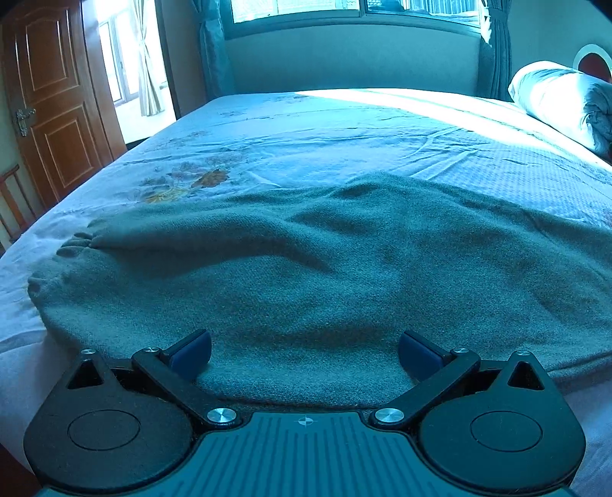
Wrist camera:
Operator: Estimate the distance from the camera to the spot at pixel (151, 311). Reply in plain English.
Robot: Approximately 6.8 inches.
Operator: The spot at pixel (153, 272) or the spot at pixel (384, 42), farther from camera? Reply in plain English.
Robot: The spot at pixel (384, 42) is further.
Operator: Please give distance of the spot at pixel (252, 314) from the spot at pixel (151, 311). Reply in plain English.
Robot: Somewhere around 2.9 inches.
